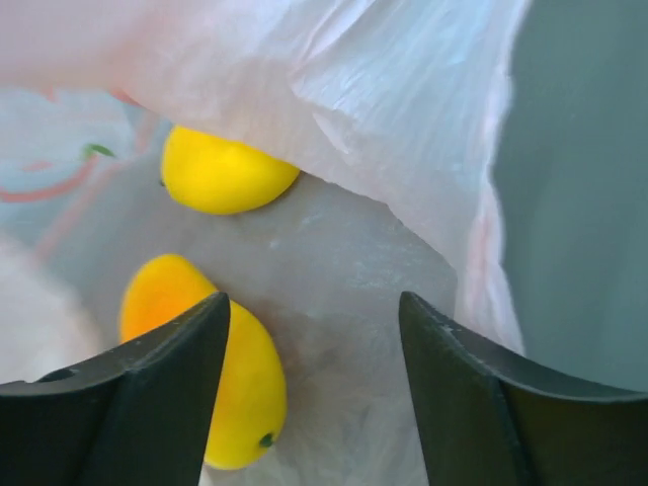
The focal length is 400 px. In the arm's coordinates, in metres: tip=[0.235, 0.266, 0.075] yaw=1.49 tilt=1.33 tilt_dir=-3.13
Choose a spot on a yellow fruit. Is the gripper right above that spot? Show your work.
Yellow fruit: pixel (221, 172)
Where the gripper would land: (359, 336)
Offset right in the picture ≈ -0.058 m
Offset up in the picture ≈ 0.079 m
Picture right, in the arm's axes = (cos(yaw), sin(yaw)) = (cos(1.49), sin(1.49)) = (0.081, 0.997)
Picture up, in the arm's axes = (-sin(yaw), cos(yaw)) = (-0.997, 0.081)
Move = offset right * picture right + offset up * picture up = -0.058 * (0.081, 0.997) + 0.079 * (-0.997, 0.081) = (-0.083, -0.051) m
Goal = tip + move = (0.235, 0.266) + (-0.083, -0.051) = (0.152, 0.215) m
Length of the move = sqrt((-0.083)^2 + (-0.051)^2) = 0.097 m
Lined up (within 0.02 m)? 0.097 >= 0.02, so no
